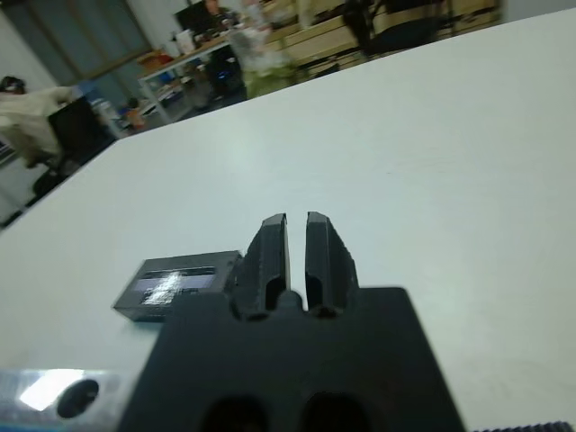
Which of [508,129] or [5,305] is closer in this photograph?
[508,129]

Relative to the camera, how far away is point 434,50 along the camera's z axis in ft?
1.577

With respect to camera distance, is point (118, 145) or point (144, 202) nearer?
point (144, 202)

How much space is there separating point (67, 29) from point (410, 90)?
520.9 centimetres

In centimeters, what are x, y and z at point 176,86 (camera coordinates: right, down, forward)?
(-189.8, -227.1, 419.4)

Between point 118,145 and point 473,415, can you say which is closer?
point 473,415

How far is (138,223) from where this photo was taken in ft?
1.287

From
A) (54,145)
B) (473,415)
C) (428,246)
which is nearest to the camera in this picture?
(473,415)

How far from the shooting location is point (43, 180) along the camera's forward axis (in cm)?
195.2

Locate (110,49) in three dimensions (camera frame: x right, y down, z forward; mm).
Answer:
(-2812, -2722, 3933)

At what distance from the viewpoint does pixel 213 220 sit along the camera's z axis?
329 mm

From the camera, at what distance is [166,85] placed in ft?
13.786

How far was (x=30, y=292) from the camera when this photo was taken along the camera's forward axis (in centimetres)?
35.6

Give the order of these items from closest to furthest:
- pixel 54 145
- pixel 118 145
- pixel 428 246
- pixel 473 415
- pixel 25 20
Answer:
pixel 473 415 → pixel 428 246 → pixel 118 145 → pixel 54 145 → pixel 25 20

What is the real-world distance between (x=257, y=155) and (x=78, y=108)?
7.222 feet

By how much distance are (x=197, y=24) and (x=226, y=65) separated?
560 millimetres

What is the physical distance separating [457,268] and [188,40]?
4402mm

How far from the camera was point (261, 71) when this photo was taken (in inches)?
91.26

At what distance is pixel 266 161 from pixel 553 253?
33.3 cm

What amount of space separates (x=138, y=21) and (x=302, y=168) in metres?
5.382

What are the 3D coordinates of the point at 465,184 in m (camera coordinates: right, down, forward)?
(0.147, -0.041, 0.232)

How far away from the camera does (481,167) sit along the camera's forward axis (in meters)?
0.240

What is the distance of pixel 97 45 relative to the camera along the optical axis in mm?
3800
